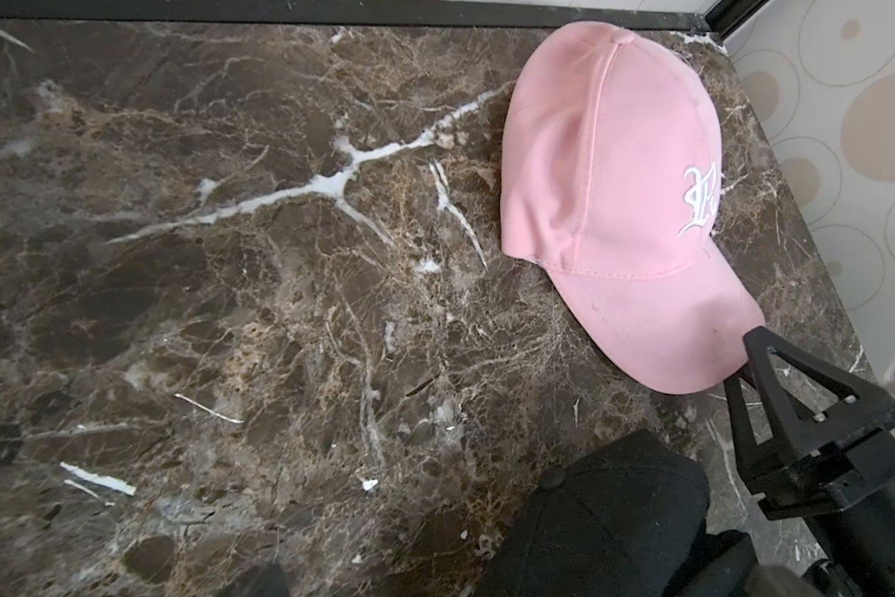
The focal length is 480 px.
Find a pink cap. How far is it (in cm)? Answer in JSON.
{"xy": [613, 126], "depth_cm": 28.0}
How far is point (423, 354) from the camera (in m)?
0.266
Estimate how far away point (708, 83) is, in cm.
50.8
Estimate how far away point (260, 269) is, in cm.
23.4
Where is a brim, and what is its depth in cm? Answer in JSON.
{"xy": [670, 326], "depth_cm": 33.0}
